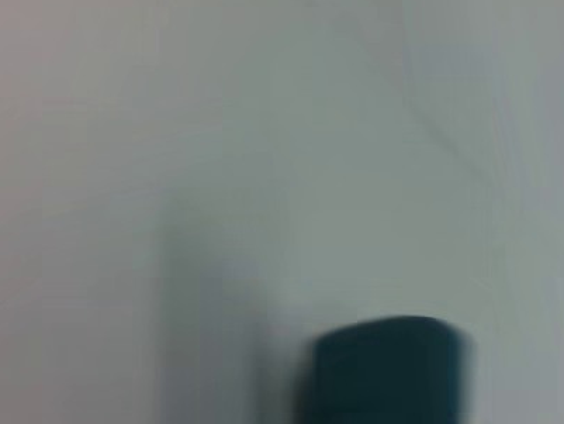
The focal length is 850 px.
distance camera pixel (170, 340)
(in metres) Number only. 0.199
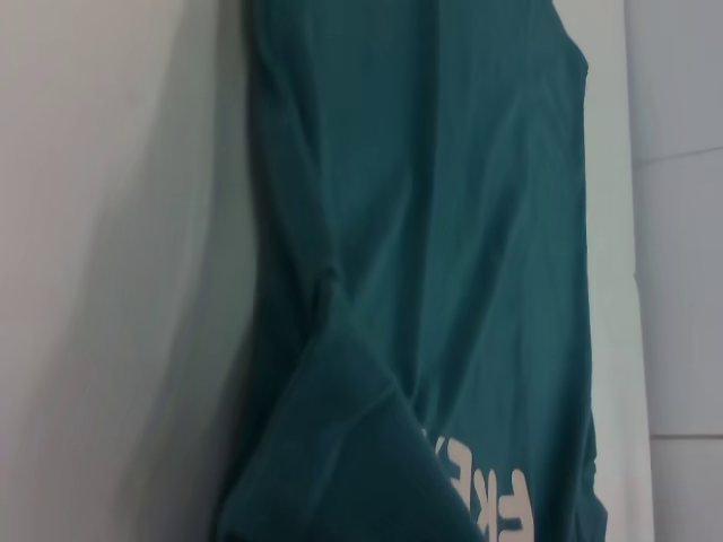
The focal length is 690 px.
distance camera pixel (136, 203)
(in metres) Number only. 0.205
